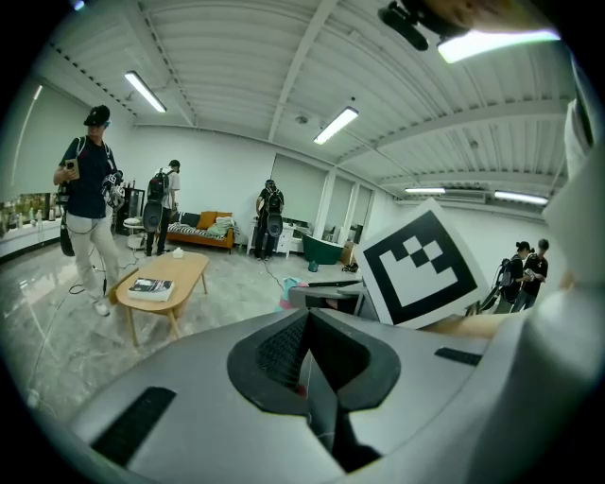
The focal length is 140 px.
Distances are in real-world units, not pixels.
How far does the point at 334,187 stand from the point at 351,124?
81.39 inches

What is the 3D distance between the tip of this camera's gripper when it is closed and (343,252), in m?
4.048

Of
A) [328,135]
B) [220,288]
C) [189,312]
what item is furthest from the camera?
[328,135]

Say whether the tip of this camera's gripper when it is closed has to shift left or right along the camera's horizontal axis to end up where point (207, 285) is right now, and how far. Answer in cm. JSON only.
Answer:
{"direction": "left", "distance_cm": 123.0}

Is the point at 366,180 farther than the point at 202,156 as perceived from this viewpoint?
Yes

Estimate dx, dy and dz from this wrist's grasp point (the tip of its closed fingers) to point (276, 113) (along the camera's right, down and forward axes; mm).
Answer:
(-483, -2149, 1766)

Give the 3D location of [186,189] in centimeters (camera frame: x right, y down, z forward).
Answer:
(-273.8, -118.2, 263.9)

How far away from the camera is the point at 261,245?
9.136 ft

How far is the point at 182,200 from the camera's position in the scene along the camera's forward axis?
266.1 cm

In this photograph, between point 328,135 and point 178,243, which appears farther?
point 178,243

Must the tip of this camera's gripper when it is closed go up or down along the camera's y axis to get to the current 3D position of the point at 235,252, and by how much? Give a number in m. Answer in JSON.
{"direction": "down", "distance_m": 0.209}

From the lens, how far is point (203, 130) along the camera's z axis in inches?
95.88

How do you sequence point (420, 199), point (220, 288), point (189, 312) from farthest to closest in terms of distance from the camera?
point (420, 199), point (220, 288), point (189, 312)

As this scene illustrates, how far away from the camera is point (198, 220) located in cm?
283.9

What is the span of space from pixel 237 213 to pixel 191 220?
112.3cm

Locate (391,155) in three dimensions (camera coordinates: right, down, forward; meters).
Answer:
(1.866, -1.841, 2.538)

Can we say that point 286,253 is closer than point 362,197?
Yes

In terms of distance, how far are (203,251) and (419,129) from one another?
4197 mm

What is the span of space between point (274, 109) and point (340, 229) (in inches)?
140.13

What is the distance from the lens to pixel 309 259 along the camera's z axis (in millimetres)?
3434

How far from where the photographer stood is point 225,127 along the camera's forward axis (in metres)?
2.434

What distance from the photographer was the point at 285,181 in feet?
11.484

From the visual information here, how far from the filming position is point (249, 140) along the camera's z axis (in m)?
2.877

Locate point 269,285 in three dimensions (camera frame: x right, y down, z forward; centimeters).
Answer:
(-50.9, 64.1, 197.2)

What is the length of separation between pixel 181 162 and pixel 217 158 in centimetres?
90.4

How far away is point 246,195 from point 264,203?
0.890 metres

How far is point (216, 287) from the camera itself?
1.547 metres
